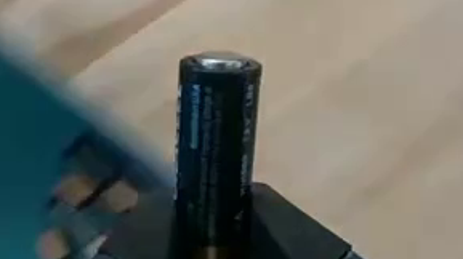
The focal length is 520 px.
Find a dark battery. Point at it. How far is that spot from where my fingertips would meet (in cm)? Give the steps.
Where the fingertips would meet: pixel (214, 211), depth: about 11.0 cm
Dark battery: pixel (218, 149), depth: about 8.5 cm
Ahead = object depth - fingertip depth = 8.5 - 11.0 = -2.5 cm
Right of the fingertips: about -0.2 cm
Down from the fingertips: about -1.4 cm
Distance = sqrt(ahead^2 + right^2 + down^2) = sqrt((-2.5)^2 + (-0.2)^2 + (-1.4)^2) = 2.9 cm
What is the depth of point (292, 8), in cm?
30.9
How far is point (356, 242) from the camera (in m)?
0.297
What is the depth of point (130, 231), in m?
0.081
